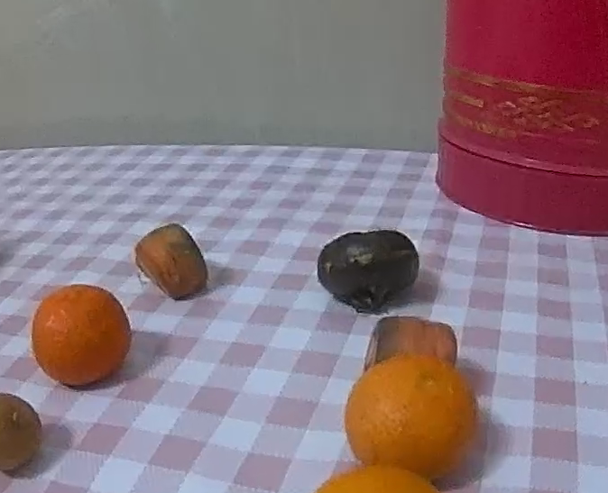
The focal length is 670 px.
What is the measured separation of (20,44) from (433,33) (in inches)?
14.74

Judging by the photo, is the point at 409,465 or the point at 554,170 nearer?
the point at 409,465

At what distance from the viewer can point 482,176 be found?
0.359m

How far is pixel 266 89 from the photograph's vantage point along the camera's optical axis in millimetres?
523

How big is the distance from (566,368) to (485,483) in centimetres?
7.1

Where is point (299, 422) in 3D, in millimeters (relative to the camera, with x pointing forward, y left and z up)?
(217, 2, -58)

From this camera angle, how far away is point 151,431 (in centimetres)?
21.7

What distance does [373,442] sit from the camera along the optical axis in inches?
6.88

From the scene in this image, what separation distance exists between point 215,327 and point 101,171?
0.251 m

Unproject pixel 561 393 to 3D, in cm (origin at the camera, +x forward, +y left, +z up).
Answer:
(22.0, -9.0, -5.0)

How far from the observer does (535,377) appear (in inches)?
9.05

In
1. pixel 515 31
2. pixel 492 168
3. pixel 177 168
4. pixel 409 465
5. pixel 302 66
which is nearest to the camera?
pixel 409 465

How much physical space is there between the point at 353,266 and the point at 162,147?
297 millimetres

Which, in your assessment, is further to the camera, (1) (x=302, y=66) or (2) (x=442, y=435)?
(1) (x=302, y=66)

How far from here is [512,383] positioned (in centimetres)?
22.8

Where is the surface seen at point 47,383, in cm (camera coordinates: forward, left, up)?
(24.6, 10.1, -5.0)

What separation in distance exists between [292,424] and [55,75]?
1.569 feet

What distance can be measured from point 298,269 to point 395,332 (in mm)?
110

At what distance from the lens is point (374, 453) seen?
0.574 feet

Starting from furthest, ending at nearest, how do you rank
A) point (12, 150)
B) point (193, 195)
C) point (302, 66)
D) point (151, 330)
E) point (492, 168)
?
1. point (12, 150)
2. point (302, 66)
3. point (193, 195)
4. point (492, 168)
5. point (151, 330)

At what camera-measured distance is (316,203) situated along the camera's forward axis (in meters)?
0.392

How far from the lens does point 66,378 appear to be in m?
0.235

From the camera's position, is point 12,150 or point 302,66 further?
point 12,150
